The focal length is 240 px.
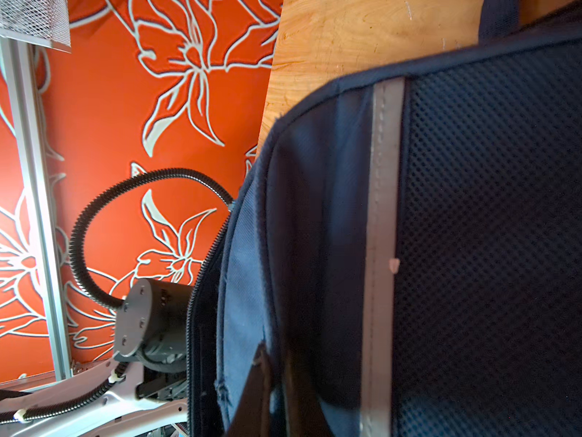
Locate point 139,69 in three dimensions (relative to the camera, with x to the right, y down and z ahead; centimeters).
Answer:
(-29.8, -27.3, 45.7)

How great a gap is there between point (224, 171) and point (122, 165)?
0.743 ft

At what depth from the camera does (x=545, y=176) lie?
0.068 meters

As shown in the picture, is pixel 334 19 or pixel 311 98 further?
pixel 334 19

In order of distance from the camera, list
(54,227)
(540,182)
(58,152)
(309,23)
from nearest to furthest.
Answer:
(540,182) → (309,23) → (58,152) → (54,227)

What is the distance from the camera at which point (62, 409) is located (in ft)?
0.816

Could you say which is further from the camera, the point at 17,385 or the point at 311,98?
the point at 17,385

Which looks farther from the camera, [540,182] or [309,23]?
[309,23]

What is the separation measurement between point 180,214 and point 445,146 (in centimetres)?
63.6

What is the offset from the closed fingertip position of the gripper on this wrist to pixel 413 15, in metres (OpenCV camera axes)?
(0.135, -0.249, 0.165)

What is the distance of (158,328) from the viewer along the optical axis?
0.648 ft

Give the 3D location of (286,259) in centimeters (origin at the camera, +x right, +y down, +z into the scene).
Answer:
(-0.2, 1.4, 9.0)

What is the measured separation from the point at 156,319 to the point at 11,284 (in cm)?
58.2

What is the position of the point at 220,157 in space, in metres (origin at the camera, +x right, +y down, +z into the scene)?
(-0.179, -0.144, 0.609)

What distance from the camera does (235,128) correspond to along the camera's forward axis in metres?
0.597

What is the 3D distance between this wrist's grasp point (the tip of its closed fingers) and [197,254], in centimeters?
65.2

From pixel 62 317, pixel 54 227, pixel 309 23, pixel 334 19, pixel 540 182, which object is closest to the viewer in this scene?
pixel 540 182

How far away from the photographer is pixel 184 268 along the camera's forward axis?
687 millimetres

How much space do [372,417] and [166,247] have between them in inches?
25.73

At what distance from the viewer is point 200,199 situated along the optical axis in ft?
2.060

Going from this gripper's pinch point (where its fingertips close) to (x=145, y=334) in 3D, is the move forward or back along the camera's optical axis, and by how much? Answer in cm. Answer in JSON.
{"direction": "forward", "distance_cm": 9.8}

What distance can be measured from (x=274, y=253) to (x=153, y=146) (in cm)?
55.4

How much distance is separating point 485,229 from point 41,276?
2.466ft

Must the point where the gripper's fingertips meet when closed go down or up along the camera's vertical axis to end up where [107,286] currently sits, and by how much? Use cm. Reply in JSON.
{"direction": "down", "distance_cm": 11.5}

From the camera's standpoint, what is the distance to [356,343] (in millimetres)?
94

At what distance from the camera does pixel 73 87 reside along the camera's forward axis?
0.421 meters

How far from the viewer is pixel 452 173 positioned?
0.074m
